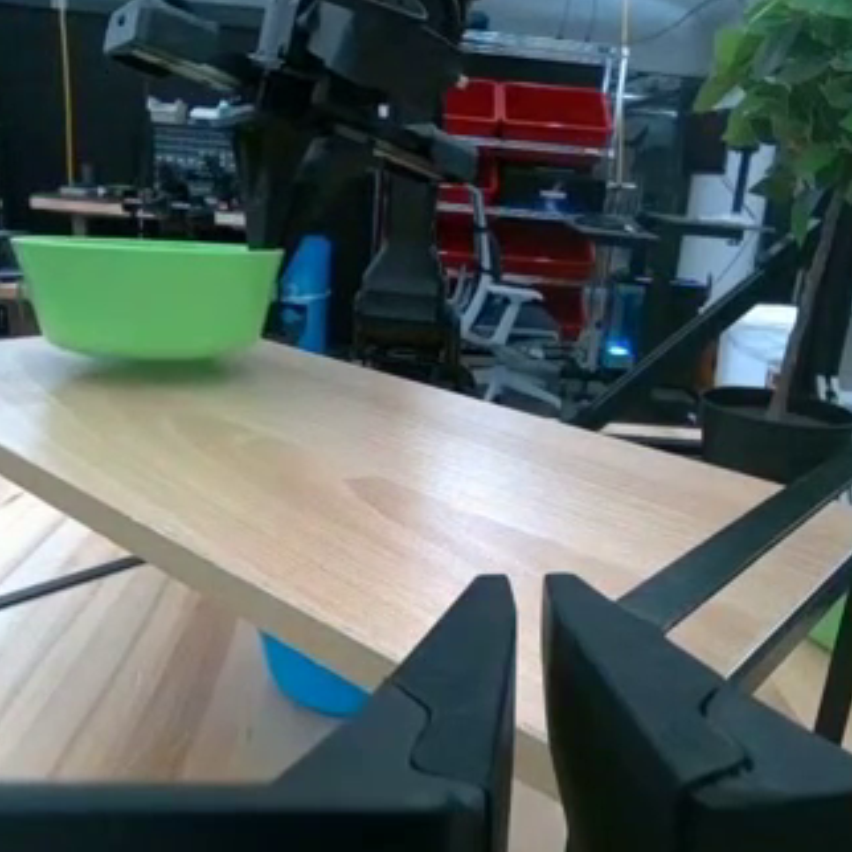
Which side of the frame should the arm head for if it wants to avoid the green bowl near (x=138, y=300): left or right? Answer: right
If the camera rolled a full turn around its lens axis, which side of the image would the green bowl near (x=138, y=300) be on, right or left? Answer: left
